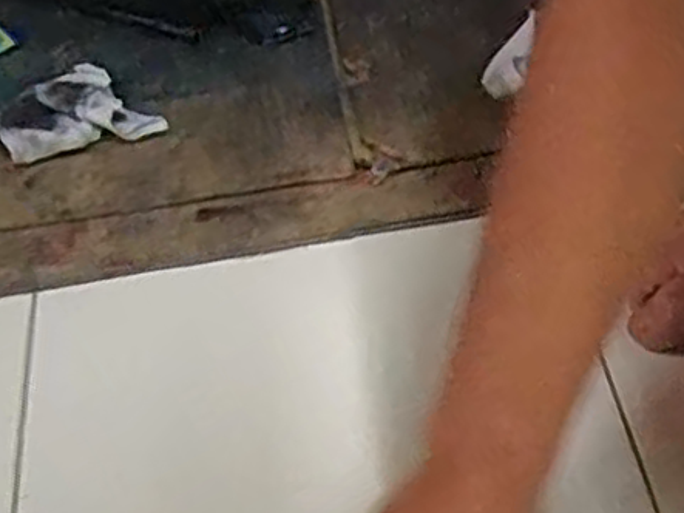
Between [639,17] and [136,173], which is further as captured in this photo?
[136,173]

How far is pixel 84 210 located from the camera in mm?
597

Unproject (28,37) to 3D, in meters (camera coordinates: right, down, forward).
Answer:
(-0.214, -0.152, 0.694)

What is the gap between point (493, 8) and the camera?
65.8 centimetres

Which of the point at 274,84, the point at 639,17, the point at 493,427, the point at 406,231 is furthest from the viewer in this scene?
the point at 274,84

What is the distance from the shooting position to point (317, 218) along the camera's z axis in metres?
0.581

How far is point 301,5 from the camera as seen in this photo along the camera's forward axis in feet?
2.273

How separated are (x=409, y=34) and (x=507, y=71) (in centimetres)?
10.0

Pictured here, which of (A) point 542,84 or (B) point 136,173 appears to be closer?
(A) point 542,84

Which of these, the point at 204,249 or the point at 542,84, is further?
the point at 204,249

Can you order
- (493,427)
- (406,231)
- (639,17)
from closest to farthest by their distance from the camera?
(639,17) → (493,427) → (406,231)

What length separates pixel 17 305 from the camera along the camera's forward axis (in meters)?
0.571

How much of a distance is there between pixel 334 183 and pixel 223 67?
13.1cm

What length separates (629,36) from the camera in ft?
1.053

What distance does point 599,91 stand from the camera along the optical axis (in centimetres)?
32.9

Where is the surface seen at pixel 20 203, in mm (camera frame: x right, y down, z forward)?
(-191, -32, 604)

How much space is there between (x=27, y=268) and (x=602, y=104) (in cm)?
37.4

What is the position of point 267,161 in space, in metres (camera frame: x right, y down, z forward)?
(-0.045, -0.060, 0.608)

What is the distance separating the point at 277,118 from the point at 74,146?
126 millimetres

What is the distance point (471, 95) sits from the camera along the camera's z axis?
2.026ft

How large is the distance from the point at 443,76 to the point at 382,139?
0.215 ft

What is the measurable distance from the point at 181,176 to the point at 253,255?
0.249 ft

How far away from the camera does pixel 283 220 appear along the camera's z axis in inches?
22.93
